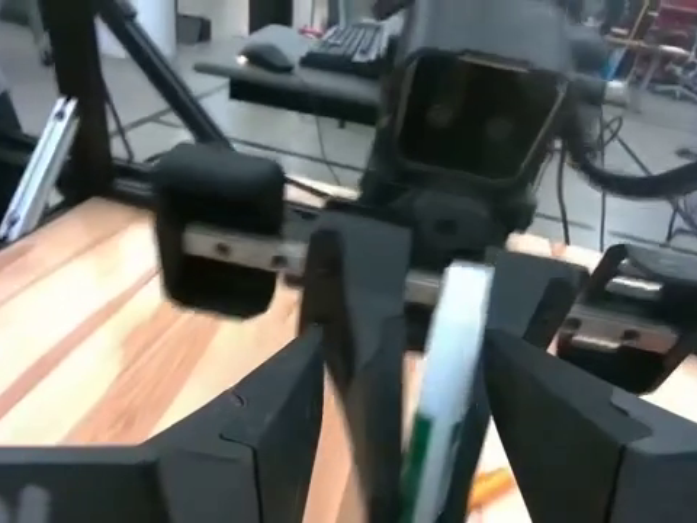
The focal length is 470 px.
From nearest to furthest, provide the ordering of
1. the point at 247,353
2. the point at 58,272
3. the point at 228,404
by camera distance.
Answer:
the point at 228,404
the point at 247,353
the point at 58,272

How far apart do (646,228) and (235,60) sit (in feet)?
8.776

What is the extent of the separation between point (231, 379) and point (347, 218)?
24.7 centimetres

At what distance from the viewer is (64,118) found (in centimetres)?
48.1

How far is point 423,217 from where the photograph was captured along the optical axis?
0.497 feet

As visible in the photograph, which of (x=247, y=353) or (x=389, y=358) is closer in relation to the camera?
(x=389, y=358)

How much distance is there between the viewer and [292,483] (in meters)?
0.076

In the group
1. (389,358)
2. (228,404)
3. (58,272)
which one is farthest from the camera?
(58,272)

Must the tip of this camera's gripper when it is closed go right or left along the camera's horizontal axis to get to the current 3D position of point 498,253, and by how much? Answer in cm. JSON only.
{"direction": "right", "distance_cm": 3.3}

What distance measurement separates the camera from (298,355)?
9.0cm

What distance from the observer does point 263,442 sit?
61 millimetres

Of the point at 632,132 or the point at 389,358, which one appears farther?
the point at 632,132

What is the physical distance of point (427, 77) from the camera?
13.1cm

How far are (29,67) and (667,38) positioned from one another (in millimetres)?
5142

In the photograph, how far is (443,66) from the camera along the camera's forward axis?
0.127m

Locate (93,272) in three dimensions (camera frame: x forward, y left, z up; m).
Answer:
(0.431, 0.231, -0.010)

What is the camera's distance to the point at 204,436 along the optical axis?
0.060 metres

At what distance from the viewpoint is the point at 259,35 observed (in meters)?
1.044

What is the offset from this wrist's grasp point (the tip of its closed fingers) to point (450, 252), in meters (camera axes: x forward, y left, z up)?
(0.040, -0.020, 0.022)

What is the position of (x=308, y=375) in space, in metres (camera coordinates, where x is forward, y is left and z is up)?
(0.085, 0.007, -0.020)

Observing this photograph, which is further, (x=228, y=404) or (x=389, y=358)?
(x=389, y=358)

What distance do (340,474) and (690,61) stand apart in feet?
17.503

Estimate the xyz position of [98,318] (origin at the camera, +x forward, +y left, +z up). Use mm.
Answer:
(385, 203, -47)

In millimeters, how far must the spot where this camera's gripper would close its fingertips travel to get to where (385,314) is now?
17

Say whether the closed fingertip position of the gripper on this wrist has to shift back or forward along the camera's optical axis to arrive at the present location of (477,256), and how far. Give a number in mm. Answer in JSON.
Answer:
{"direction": "forward", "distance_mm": 37}

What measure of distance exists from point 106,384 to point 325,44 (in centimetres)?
89.7

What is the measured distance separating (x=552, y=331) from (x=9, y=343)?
379mm
